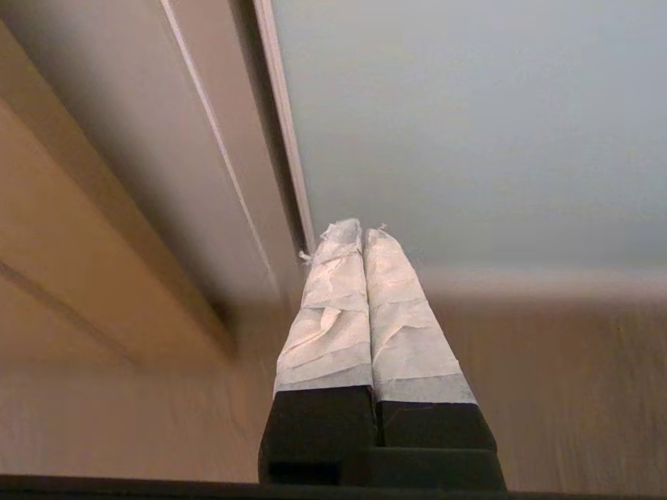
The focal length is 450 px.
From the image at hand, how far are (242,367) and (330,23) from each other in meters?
0.562

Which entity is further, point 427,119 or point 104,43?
point 427,119

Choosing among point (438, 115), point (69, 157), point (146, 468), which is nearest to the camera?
point (69, 157)

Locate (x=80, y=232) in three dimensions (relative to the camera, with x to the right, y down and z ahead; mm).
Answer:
(-216, -15, 377)

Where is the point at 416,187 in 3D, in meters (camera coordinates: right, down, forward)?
(0.095, -0.073, 0.530)

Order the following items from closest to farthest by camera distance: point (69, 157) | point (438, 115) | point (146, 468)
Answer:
point (69, 157) < point (438, 115) < point (146, 468)

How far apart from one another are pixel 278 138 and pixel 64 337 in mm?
422

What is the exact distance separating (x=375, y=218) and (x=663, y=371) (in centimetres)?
52.3

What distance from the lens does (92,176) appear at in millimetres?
345

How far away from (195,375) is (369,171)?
465 mm

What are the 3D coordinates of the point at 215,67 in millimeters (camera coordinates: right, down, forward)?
(-98, -151, 371)

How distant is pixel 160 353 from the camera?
2.148 ft

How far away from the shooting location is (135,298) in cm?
48.7

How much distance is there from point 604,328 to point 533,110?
1.578 ft

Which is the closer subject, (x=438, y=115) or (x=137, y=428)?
(x=438, y=115)

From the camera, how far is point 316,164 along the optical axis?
0.499 m

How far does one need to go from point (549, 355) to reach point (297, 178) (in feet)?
1.655

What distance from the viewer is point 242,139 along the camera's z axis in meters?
0.444

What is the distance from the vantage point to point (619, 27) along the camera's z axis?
0.357 metres

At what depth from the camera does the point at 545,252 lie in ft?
2.152

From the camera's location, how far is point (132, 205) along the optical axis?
1.326ft

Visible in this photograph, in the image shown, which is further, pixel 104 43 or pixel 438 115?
pixel 438 115

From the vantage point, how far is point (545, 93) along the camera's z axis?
1.349ft
